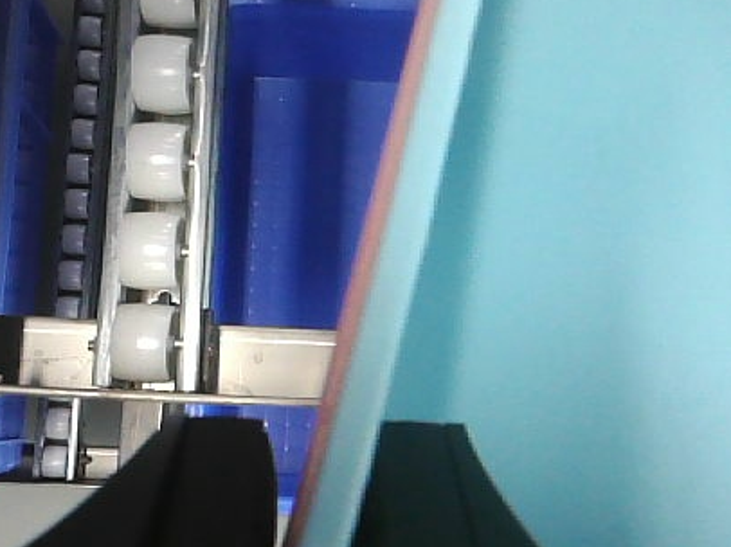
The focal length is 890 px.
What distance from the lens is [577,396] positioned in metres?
0.173

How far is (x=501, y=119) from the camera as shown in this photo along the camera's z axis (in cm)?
19.7

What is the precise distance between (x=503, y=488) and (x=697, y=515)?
3.6 centimetres

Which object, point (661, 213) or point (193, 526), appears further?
point (661, 213)

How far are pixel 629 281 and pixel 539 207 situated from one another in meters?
0.023

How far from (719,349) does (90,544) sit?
13.0 cm

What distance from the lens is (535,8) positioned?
209 mm

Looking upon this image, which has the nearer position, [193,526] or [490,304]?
[193,526]

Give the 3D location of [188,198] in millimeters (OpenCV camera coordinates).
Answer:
(-66, -28, 326)

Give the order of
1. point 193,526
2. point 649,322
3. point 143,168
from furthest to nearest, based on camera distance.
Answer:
point 143,168, point 649,322, point 193,526

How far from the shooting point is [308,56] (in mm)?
790

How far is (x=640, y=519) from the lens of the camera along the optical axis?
0.569ft

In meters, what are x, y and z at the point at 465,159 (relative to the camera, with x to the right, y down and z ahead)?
(0.022, -0.025, 0.198)

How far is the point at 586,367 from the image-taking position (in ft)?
0.564

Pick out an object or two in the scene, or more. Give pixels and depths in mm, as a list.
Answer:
- rollers (157,171): 323 mm

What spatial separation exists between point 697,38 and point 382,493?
0.509 feet

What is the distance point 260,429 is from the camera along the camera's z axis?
11.6 cm

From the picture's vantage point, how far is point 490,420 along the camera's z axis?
0.181 metres
